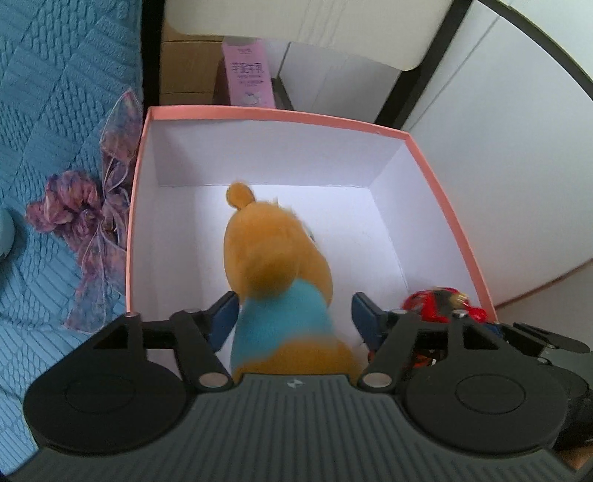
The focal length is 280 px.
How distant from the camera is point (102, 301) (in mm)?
212

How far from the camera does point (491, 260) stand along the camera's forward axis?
30.8cm

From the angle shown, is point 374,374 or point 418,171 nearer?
point 374,374

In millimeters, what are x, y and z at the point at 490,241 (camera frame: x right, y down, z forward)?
(261, 9, 309)

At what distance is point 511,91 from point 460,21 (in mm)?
114

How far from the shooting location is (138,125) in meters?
0.193

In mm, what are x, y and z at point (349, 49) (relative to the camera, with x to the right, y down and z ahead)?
(57, -197, 247)

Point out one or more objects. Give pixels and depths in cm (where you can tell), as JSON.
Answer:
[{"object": "orange bear plush", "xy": [278, 267]}, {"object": "pink carton", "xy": [248, 74], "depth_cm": 79.1}, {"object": "purple ribbon bow", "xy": [93, 223], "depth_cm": 21.5}, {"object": "pink-rimmed white box", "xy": [278, 113]}, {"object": "blue quilted cover", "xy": [56, 111]}]

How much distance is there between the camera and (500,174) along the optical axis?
28.8cm

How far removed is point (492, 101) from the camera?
28.0 cm

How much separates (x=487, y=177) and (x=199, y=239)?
369mm

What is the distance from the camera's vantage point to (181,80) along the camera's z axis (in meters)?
0.529

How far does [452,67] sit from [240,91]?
66.0cm

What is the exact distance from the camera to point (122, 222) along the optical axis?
8.48 inches

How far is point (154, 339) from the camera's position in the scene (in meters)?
0.084

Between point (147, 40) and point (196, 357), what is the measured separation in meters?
0.242

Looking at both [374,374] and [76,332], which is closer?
[374,374]

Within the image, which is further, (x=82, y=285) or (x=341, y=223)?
(x=341, y=223)
